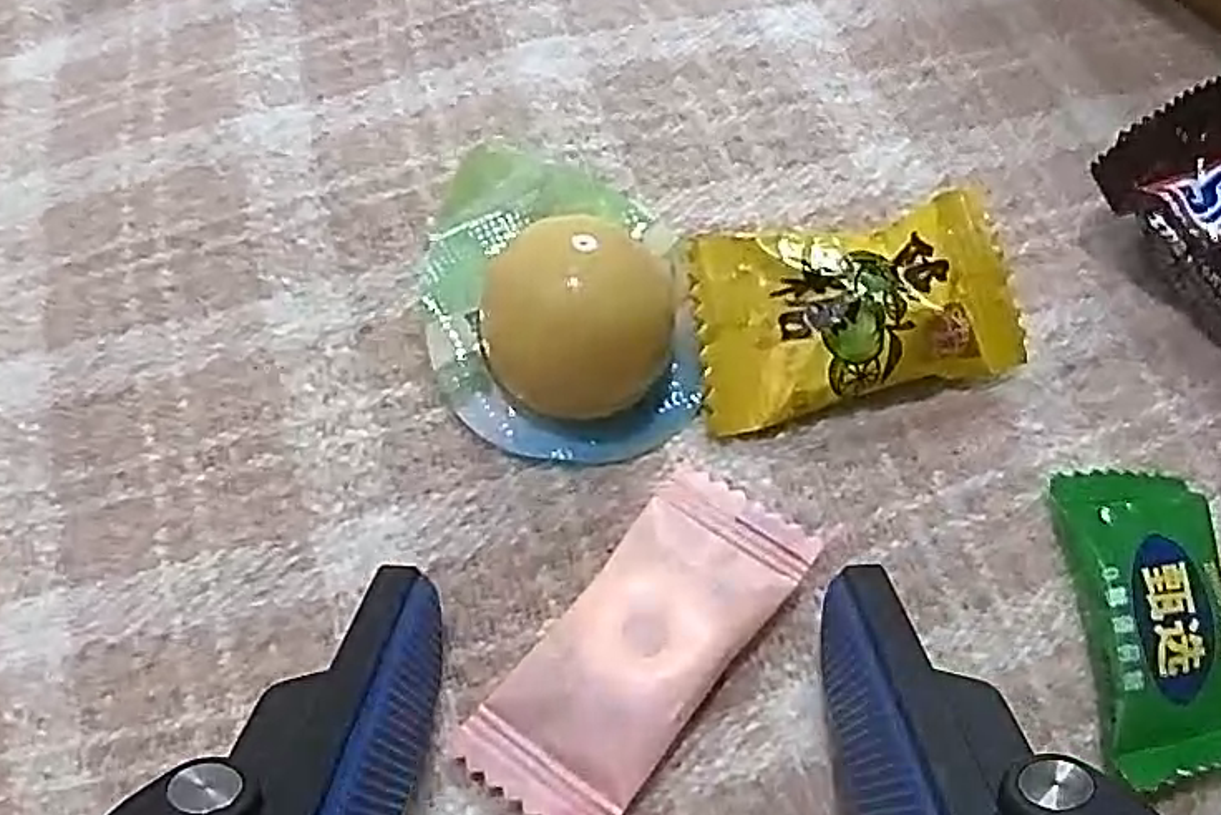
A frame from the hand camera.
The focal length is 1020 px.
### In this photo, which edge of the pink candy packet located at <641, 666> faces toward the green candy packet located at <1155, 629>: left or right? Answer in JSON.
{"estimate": "right"}

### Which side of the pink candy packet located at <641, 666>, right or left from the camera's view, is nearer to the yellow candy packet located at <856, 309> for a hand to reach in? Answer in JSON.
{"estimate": "right"}

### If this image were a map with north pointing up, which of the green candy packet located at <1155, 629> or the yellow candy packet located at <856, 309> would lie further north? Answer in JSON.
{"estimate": "the yellow candy packet"}

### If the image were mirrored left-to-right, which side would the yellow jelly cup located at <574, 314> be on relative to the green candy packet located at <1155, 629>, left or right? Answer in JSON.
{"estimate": "right"}

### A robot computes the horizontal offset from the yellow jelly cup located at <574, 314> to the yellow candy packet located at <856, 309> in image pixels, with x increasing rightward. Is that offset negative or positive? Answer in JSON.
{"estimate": "positive"}

